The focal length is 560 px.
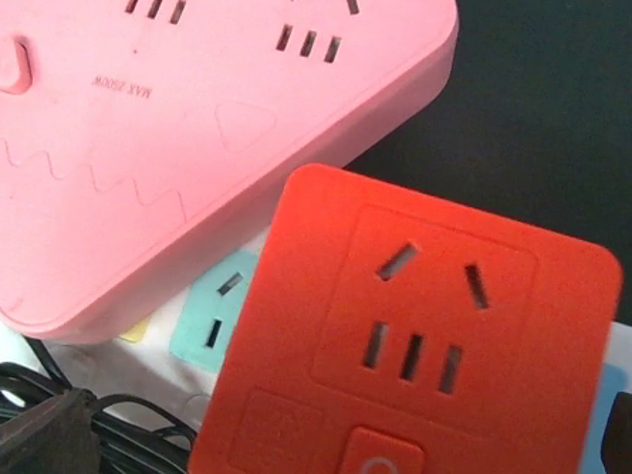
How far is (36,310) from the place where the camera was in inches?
4.82

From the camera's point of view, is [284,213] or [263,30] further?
[263,30]

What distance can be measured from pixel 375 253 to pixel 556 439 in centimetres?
3.9

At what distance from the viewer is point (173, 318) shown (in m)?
0.149

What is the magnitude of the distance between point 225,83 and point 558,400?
9.6 centimetres

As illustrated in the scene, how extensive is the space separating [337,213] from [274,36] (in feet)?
0.200

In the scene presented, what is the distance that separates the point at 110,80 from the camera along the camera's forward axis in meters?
0.133

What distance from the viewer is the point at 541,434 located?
0.266 feet

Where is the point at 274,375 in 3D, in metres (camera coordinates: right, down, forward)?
(-0.006, 0.021, 0.087)

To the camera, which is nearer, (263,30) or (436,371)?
(436,371)

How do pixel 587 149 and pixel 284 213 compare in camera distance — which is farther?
pixel 587 149

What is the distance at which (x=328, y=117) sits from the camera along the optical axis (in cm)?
12.6

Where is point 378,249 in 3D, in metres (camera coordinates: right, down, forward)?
(0.010, 0.002, 0.089)

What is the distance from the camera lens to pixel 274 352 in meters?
0.087

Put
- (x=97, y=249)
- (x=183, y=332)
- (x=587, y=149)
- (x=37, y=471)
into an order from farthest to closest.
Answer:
(x=587, y=149) → (x=183, y=332) → (x=97, y=249) → (x=37, y=471)

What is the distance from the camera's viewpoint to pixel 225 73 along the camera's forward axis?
0.130m

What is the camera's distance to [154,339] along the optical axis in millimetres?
149

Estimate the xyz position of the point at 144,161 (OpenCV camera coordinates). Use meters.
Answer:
(-0.039, -0.017, 0.127)

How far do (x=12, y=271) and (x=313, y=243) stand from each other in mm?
76

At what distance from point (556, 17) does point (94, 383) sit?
0.189 m

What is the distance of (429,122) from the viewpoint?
187 mm

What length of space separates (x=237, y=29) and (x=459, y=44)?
3.66 inches

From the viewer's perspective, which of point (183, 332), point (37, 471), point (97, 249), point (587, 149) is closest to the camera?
point (37, 471)
